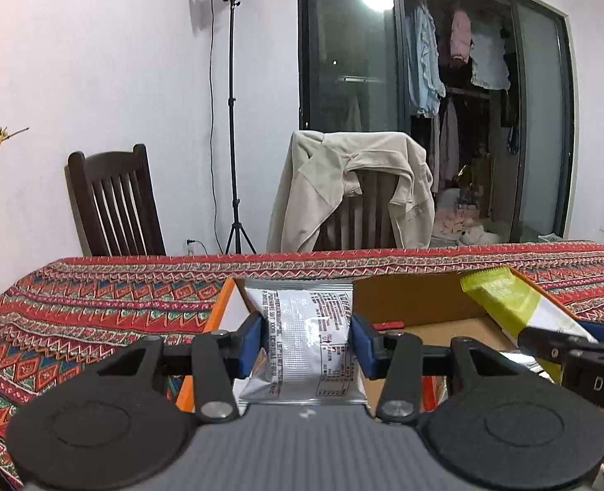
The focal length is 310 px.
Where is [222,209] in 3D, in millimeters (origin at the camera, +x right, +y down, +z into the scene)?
(-452, -206, 1710)

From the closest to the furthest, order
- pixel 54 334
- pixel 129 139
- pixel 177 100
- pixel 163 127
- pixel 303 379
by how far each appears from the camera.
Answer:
pixel 303 379 < pixel 54 334 < pixel 129 139 < pixel 163 127 < pixel 177 100

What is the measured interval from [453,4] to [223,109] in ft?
7.32

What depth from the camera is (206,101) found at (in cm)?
145.0

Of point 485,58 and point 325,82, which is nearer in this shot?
point 325,82

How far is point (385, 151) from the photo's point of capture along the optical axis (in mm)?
1028

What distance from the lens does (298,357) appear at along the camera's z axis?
129 mm

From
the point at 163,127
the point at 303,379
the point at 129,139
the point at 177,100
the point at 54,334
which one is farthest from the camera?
the point at 177,100

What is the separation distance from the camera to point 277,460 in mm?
45

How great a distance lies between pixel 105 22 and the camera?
1.972 ft

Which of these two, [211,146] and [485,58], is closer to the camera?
[211,146]

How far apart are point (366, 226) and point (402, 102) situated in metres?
1.10

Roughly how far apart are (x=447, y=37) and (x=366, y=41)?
1067 mm

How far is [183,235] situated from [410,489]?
1.45m

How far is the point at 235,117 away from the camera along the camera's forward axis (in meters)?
1.57

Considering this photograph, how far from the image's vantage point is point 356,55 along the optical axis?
5.550ft

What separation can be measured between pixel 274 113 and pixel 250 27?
0.56 meters

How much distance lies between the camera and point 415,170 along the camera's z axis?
1037 mm

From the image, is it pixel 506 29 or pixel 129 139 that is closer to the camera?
pixel 129 139

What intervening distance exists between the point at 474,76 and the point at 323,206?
7.930 ft

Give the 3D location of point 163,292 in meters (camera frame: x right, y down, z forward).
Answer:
(-0.206, 0.070, 0.427)

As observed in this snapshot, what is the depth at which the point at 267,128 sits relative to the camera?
165.2 centimetres

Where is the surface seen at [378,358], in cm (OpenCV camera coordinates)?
(2.6, 3.8, 9.8)
